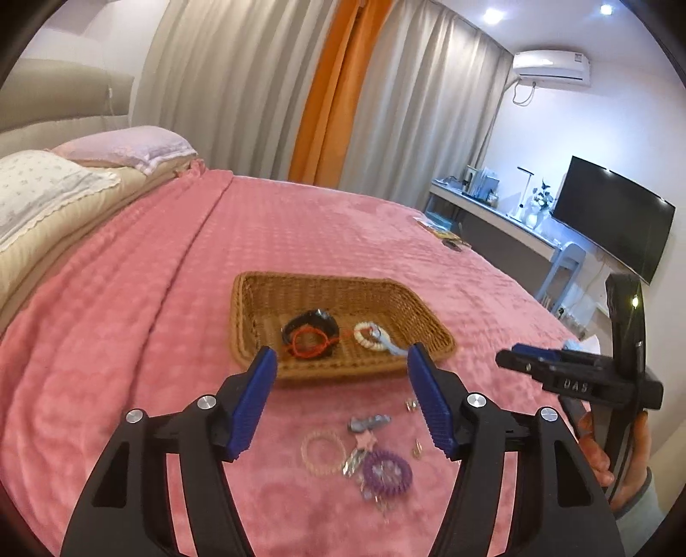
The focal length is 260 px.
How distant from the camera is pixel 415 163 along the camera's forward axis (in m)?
2.101

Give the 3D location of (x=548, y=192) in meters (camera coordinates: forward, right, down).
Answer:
(1.512, 1.617, -0.722)

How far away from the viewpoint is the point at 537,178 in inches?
63.17

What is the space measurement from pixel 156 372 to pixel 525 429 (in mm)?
327

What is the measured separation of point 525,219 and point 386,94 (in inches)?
59.88

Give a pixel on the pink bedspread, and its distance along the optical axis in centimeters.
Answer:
(171, 279), 37.2 centimeters

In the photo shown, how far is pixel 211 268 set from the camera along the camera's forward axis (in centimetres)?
45.2

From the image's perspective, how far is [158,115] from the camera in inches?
51.85

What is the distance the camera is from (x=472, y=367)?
1.275 feet

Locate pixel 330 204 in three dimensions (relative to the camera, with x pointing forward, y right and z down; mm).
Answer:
(1106, -51, -343)

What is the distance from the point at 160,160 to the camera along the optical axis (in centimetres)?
68.1

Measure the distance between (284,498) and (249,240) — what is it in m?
0.546

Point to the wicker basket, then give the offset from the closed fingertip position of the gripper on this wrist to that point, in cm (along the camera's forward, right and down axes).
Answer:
(257,300), offset (24.5, -12.6, -1.1)

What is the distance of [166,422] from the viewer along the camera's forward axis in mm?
63

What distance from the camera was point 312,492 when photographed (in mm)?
182

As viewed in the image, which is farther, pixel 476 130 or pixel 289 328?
pixel 476 130

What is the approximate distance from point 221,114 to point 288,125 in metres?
0.521

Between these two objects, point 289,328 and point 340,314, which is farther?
point 340,314

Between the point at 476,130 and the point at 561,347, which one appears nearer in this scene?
the point at 561,347
